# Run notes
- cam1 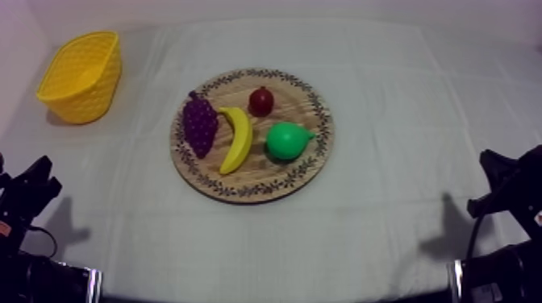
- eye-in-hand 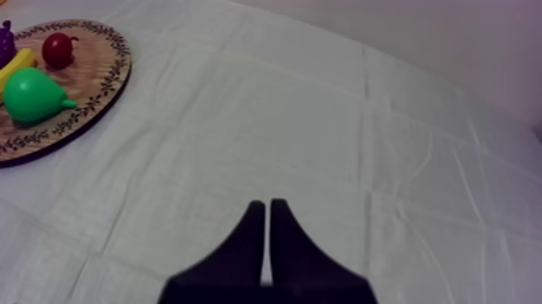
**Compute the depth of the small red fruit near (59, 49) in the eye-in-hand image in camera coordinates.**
0.336 m

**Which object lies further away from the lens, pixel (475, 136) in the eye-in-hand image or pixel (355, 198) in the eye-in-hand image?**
pixel (475, 136) in the eye-in-hand image

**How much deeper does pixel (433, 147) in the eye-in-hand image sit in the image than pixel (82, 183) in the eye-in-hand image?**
0.170 m

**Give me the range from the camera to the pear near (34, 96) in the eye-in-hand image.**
0.266 m

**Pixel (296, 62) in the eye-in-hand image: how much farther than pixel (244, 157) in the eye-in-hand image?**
0.150 m

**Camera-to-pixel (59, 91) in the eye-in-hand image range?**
0.297 m

